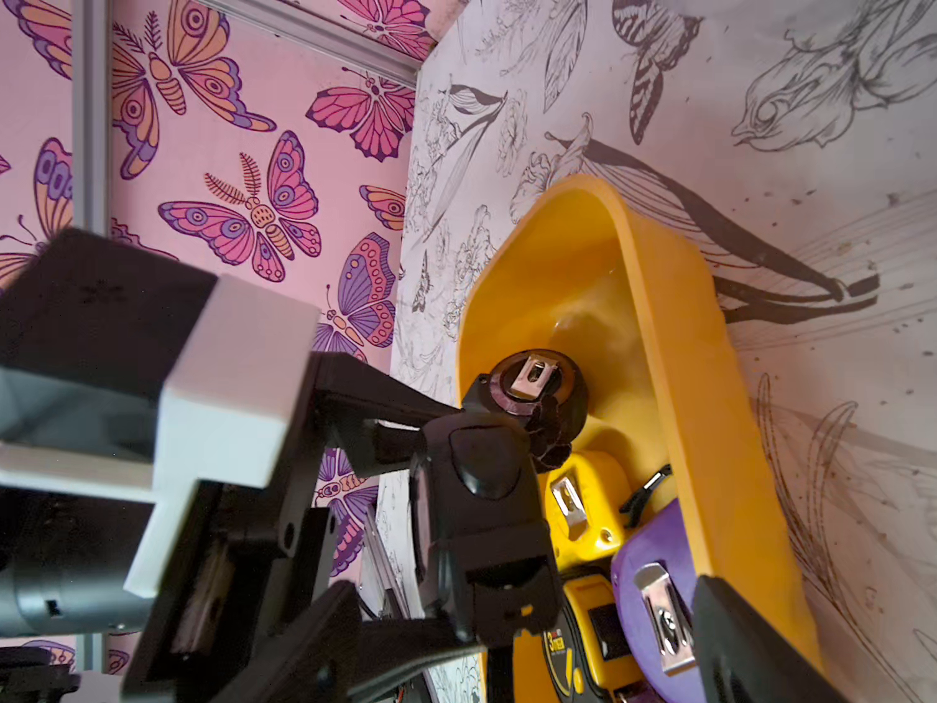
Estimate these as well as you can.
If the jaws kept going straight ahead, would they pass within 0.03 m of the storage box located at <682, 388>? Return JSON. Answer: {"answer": false}
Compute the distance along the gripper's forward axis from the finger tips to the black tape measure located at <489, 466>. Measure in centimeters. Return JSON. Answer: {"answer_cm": 3.7}
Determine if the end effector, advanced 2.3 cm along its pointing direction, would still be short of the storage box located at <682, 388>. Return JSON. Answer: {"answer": true}
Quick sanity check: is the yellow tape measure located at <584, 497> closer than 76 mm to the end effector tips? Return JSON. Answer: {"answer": false}
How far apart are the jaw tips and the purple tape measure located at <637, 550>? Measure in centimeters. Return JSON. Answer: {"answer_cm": 9.7}
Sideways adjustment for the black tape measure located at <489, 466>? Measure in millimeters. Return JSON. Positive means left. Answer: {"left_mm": 12}
